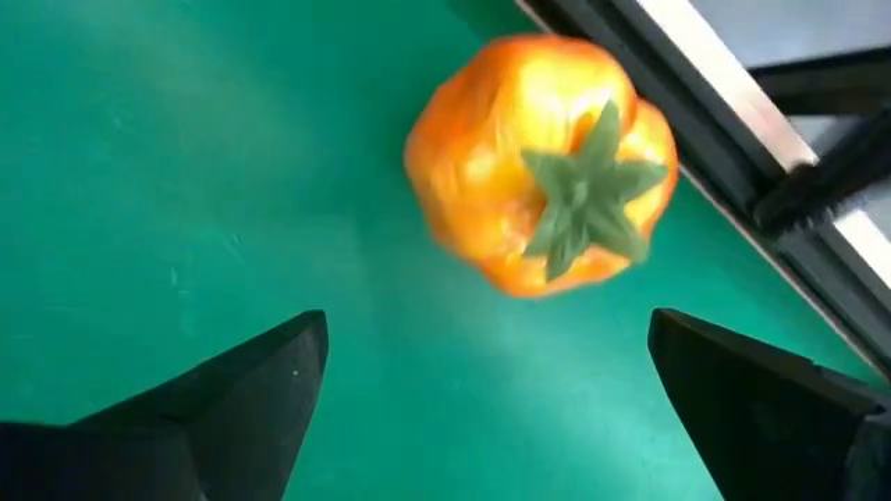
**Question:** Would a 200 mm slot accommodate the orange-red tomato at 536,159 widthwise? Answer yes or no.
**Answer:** Yes

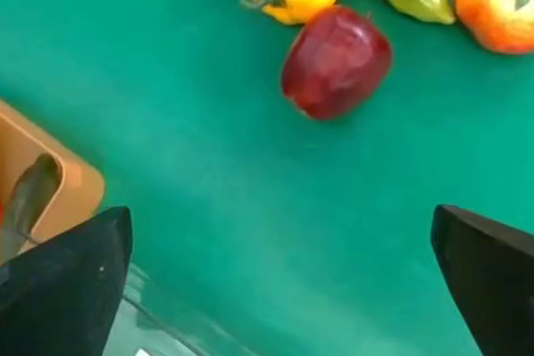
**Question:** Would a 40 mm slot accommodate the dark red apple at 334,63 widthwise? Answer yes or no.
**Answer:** No

